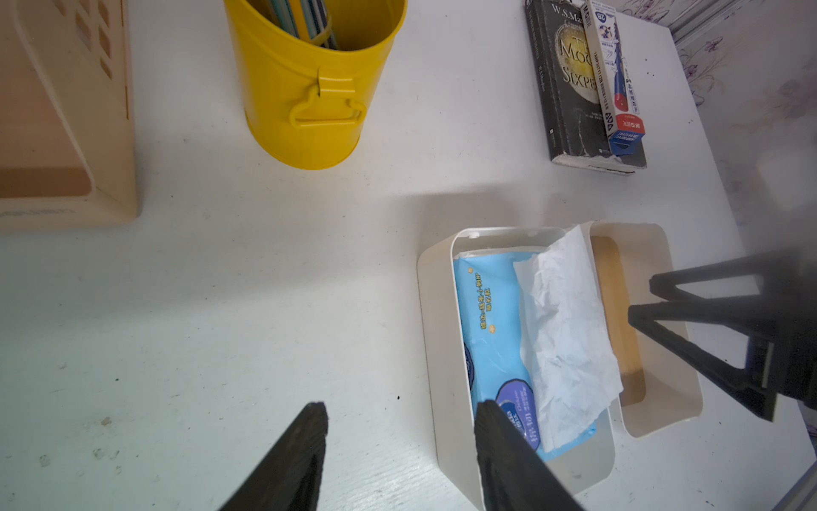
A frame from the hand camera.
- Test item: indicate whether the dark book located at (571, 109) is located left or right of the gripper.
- right
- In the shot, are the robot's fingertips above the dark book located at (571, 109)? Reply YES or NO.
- NO
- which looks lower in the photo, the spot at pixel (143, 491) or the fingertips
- the spot at pixel (143, 491)
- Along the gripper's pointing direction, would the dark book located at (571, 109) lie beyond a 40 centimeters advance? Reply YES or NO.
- NO
